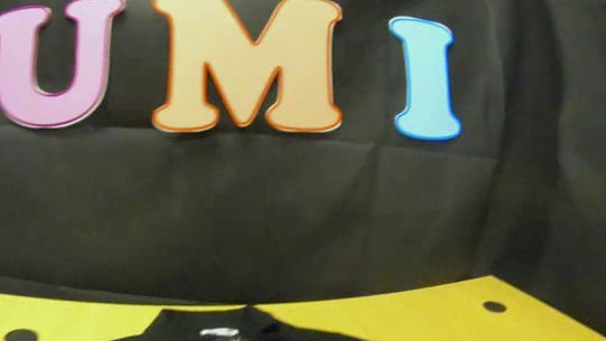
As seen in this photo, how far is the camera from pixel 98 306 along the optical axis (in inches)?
16.79

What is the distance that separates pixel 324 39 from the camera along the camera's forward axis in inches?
24.18

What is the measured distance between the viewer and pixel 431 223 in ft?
2.207

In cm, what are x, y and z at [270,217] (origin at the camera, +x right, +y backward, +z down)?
(-5.4, -59.2, 9.0)

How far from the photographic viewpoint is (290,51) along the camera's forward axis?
59.4 centimetres

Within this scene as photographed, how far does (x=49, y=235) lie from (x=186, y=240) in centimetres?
24.8

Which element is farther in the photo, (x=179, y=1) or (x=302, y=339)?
(x=179, y=1)

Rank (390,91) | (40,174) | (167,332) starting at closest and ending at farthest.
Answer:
(167,332), (40,174), (390,91)

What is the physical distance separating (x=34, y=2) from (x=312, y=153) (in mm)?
657

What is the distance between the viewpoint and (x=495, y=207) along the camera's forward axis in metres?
0.706

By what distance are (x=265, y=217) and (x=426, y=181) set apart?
32.7 cm

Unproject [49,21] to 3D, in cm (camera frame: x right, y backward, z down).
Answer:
(-45.5, -49.8, -34.8)

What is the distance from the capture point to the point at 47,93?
497 millimetres

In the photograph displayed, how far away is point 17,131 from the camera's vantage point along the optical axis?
47.4cm

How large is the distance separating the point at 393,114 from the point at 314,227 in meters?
0.281

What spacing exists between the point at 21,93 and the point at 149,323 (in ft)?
1.700

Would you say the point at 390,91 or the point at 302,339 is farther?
the point at 390,91

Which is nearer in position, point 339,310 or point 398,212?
point 339,310

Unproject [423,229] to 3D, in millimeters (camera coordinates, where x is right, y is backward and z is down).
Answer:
(246, -672, 125)

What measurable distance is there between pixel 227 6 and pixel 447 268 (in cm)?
71.7

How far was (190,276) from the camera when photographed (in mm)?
557

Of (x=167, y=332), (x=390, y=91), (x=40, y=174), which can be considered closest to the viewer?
(x=167, y=332)

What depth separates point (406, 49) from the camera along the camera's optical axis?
662 mm
